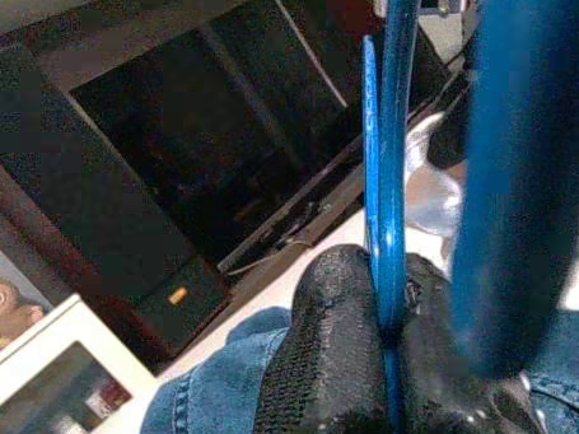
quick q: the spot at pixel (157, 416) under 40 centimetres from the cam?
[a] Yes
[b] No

[a] Yes

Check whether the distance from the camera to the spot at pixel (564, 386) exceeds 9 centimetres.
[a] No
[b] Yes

[b] Yes

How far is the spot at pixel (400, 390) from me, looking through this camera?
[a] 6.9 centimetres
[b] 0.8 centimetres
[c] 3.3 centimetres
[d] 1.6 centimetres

[a] 6.9 centimetres

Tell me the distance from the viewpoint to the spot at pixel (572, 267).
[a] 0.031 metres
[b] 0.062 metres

[b] 0.062 metres

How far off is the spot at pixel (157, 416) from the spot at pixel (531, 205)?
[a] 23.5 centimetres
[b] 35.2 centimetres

[a] 23.5 centimetres

